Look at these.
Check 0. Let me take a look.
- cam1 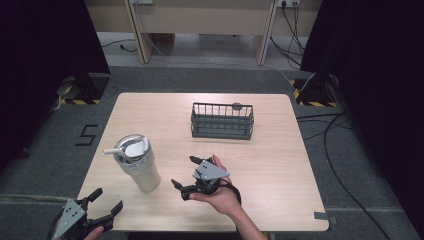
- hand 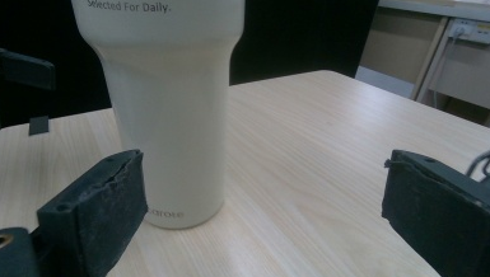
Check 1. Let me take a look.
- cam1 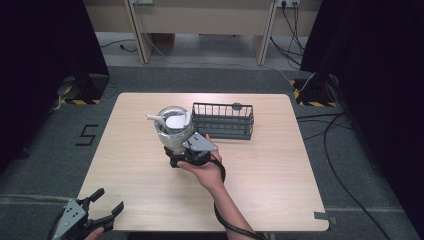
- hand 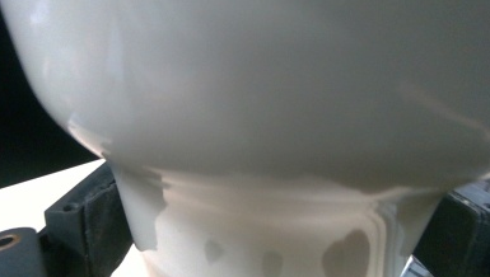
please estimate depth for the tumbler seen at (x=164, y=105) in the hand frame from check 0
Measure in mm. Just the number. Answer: 160
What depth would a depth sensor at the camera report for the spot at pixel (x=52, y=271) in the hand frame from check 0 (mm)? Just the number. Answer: 52
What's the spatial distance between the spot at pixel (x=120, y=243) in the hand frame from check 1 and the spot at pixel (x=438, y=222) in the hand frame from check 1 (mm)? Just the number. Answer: 85
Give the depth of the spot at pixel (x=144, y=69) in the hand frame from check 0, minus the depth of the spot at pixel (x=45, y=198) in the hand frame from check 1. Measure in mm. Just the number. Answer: -162
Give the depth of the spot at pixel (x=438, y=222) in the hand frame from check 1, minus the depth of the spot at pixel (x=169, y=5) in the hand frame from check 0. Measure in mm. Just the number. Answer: -54
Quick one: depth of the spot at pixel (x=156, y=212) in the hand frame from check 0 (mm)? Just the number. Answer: 208
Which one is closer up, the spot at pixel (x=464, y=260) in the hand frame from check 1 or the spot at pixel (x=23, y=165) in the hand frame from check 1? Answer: spot at pixel (x=464, y=260) in the hand frame from check 1
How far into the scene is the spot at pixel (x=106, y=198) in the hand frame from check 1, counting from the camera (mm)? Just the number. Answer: 68
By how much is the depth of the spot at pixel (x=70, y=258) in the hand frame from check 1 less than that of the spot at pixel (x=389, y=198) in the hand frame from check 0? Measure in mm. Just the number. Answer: 32
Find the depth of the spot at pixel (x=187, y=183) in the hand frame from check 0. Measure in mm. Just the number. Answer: 195
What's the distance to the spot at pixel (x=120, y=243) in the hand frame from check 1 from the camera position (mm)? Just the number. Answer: 74
